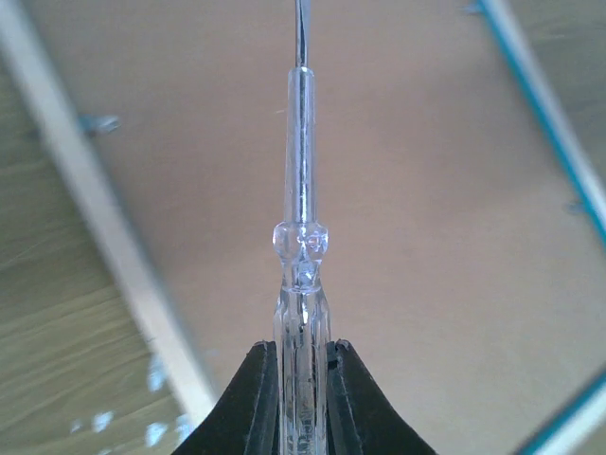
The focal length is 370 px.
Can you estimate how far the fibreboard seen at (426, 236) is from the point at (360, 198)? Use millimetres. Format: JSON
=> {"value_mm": 54}
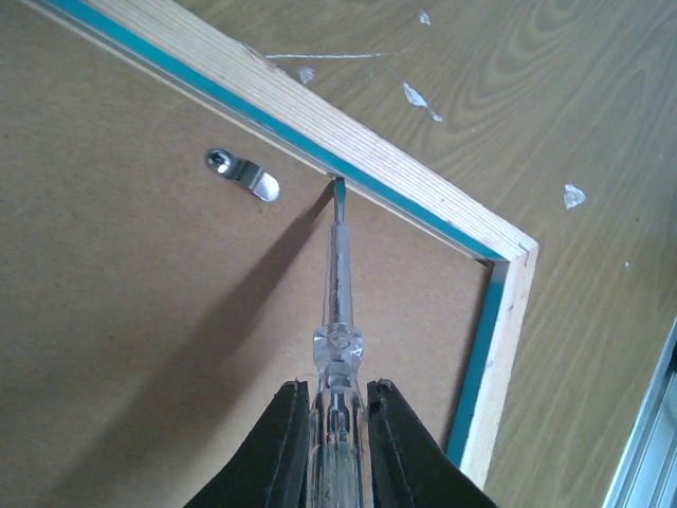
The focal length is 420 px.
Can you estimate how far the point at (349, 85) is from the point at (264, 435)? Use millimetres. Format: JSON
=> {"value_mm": 131}
